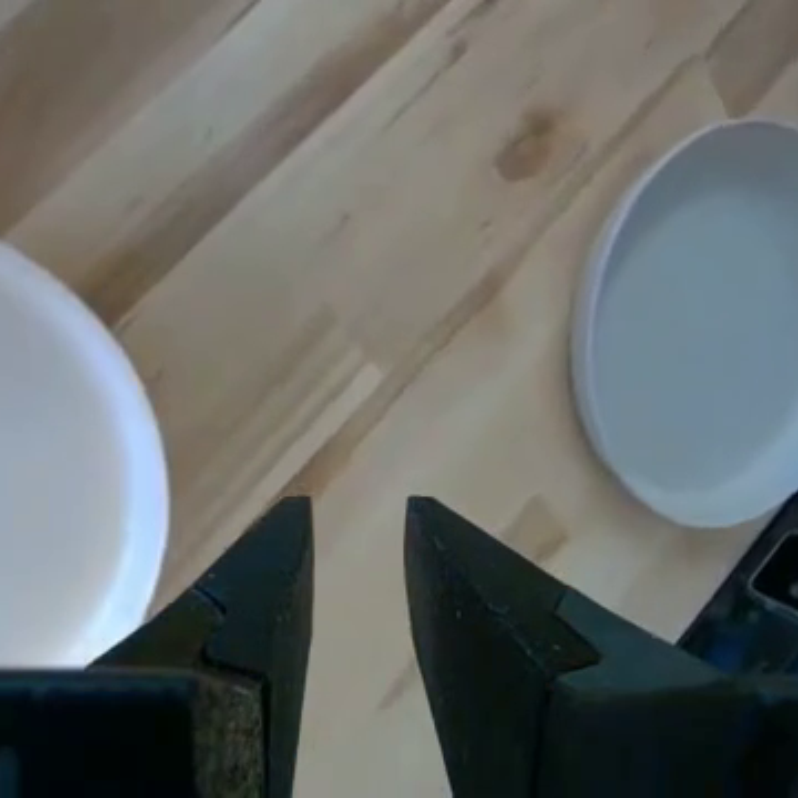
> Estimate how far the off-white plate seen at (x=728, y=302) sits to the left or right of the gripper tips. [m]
0.196 to the right
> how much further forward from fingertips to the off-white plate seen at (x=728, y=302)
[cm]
24.7
